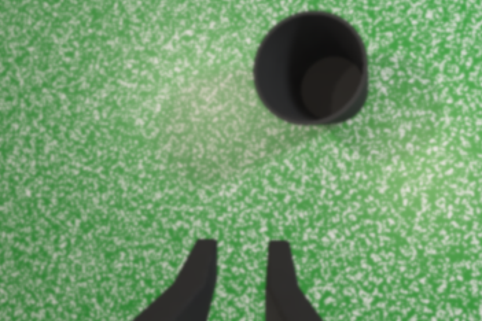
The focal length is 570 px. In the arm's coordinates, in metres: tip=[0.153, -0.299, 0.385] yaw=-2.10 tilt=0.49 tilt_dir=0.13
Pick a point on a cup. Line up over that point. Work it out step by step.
Cup: pixel (312, 69)
Where the gripper would land: (394, 232)
Gap right in the picture ≈ -0.066 m
Gap up in the picture ≈ 0.132 m
Picture right, in the arm's axes = (cos(yaw), sin(yaw)) = (cos(-2.10), sin(-2.10)) = (-0.505, -0.863)
Picture up, in the arm's axes = (-sin(yaw), cos(yaw)) = (0.863, -0.505)
Move = gap right · picture right + gap up · picture up = -0.066 · (-0.505, -0.863) + 0.132 · (0.863, -0.505) = (0.147, -0.010) m
Goal = tip + move = (0.153, -0.299) + (0.147, -0.010) = (0.300, -0.309) m
Length of the move = √(0.147² + (-0.010)²) = 0.147 m
Already lined up (within 0.02 m)? 0.147 ≥ 0.02, so no
